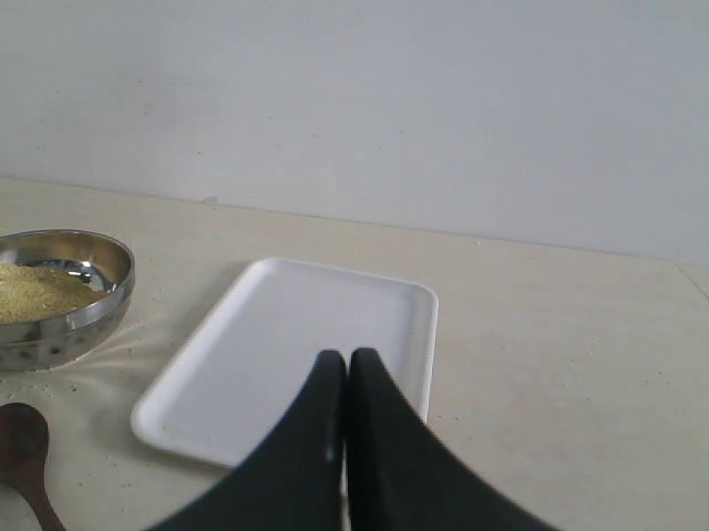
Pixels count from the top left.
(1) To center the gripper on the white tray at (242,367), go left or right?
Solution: left
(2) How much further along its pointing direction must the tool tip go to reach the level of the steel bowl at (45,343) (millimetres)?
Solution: 227 mm
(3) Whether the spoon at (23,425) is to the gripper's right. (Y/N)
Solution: N
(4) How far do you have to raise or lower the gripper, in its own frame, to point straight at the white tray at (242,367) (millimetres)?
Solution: 173 mm down
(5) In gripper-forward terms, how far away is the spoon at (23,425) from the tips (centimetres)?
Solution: 19 cm
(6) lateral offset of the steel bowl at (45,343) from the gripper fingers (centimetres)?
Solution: 20 cm to the left
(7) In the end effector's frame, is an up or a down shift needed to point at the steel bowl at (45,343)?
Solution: down
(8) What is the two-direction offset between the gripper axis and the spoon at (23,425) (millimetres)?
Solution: 207 mm to the left, 161 mm down
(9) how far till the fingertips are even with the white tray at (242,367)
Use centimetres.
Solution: 27 cm
